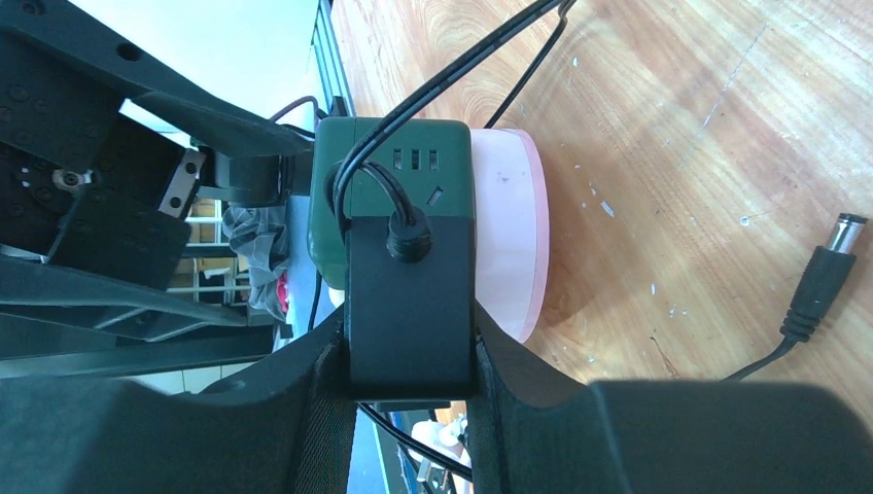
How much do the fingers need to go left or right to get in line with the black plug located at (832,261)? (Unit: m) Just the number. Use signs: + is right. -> 0.109
